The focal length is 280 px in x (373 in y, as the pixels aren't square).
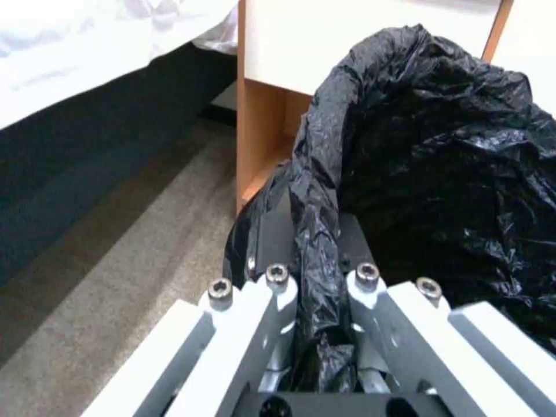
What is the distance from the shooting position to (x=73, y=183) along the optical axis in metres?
0.358

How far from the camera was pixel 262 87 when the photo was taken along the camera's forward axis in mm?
618

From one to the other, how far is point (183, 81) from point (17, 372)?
445 mm

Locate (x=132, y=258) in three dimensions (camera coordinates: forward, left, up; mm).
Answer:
(599, 308, -79)

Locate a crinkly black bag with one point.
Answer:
[441, 174]

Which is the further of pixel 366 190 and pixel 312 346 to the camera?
pixel 366 190

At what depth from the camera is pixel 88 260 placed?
1.915 ft

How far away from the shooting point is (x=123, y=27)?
0.973ft

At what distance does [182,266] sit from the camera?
59.7cm

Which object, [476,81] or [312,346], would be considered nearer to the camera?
[312,346]

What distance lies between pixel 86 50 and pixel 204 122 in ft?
2.550

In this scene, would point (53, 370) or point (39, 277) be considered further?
point (39, 277)

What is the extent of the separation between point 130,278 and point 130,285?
0.016 metres

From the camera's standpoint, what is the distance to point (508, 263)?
0.193 m

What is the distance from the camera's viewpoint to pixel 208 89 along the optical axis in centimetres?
63.4

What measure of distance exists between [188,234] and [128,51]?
390mm

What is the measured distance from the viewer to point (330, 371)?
83mm

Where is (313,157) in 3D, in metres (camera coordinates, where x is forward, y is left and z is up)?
(0.118, -0.015, 0.016)
